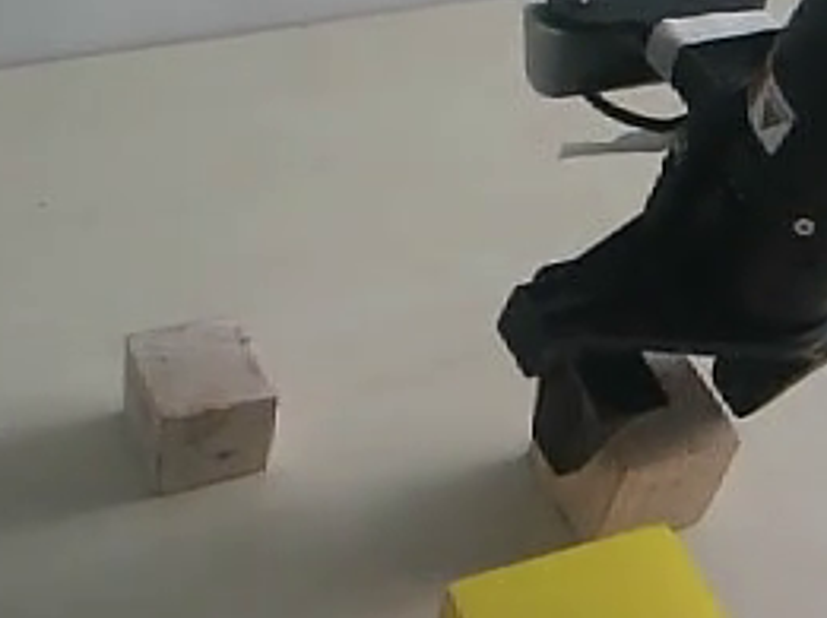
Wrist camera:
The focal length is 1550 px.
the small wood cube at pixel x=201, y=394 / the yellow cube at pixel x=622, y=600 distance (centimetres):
20
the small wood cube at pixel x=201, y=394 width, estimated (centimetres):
5
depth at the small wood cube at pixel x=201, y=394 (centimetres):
51
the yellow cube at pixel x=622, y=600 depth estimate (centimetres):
37
